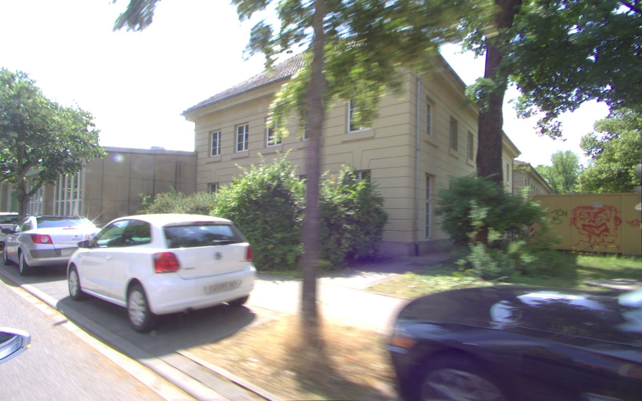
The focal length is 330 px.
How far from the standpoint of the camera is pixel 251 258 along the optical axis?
5.14 m

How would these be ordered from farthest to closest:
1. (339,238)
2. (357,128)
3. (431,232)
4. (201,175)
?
(201,175) > (431,232) > (339,238) > (357,128)

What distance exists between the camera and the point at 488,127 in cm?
1307

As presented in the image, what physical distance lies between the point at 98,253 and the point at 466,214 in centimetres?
866

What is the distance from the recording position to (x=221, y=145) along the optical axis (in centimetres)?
1970

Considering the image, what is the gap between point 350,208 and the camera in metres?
10.0

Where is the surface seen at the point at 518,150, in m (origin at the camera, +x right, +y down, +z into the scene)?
(17.63, -4.83, 29.41)

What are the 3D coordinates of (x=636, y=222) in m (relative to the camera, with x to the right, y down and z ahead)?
(12.95, 0.64, 13.48)

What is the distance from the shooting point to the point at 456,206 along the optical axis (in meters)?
8.79

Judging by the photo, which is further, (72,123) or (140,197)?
(140,197)

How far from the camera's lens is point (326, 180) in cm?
370

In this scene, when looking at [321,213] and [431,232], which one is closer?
[321,213]

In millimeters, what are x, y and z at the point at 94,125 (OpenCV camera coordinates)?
(-9659, -3319, 13968)

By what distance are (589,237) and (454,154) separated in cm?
669

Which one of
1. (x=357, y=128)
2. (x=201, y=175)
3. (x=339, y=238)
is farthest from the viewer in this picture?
(x=201, y=175)

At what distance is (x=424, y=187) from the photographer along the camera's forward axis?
13.5 metres

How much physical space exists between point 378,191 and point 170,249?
32.6 ft

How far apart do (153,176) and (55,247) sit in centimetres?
1237

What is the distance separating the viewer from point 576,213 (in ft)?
48.1

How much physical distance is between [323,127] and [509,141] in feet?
90.0

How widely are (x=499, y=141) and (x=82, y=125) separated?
1672 centimetres

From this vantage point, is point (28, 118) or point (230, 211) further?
point (28, 118)

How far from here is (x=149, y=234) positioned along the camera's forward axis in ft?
14.1
